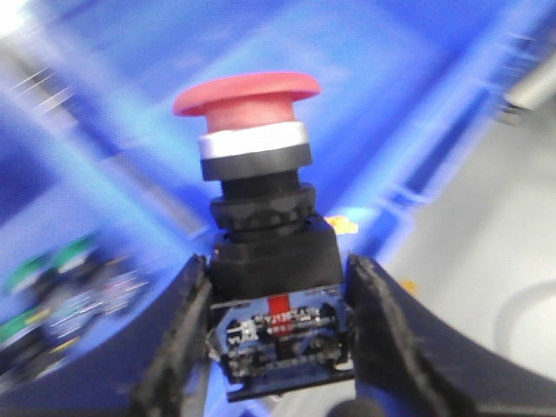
Which is nearest the camera out of the spot at pixel x=155, y=282 and the spot at pixel x=460, y=194? Tell me briefly.
Pretty sure it's the spot at pixel x=155, y=282.
Say whether the spot at pixel x=294, y=169 is located less than 20 cm from the camera that shot this.
yes
The spot at pixel x=385, y=353 and the spot at pixel x=281, y=74: which is further from the camera? Tell me briefly.
That would be the spot at pixel x=281, y=74.
Camera distance of the spot at pixel x=221, y=221? Tell me briefly.
11.1 cm.
